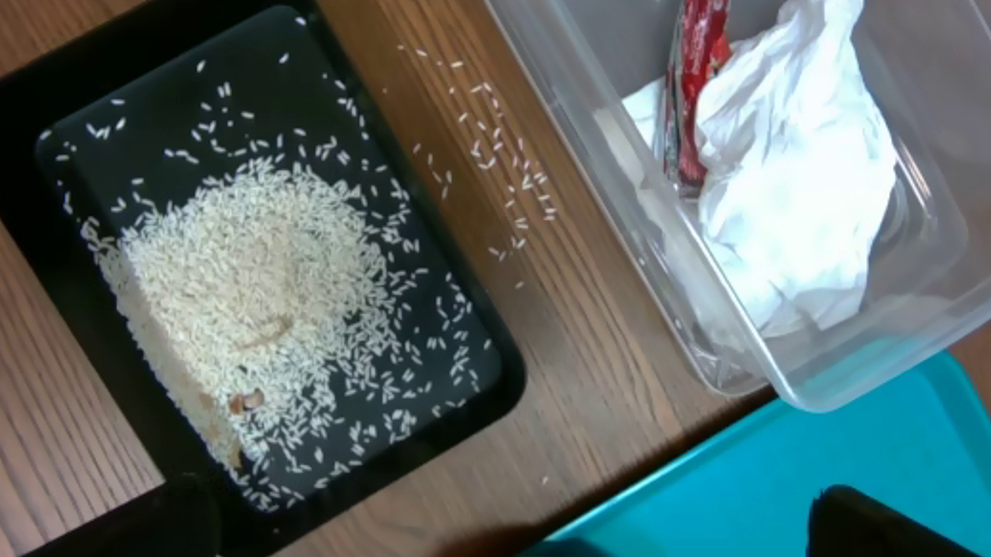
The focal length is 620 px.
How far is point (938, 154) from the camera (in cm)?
36.7
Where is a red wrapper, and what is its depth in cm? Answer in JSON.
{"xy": [699, 46], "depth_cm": 34.2}
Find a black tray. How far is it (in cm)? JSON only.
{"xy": [232, 14], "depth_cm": 33.9}
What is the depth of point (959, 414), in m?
0.382
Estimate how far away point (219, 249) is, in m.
0.342
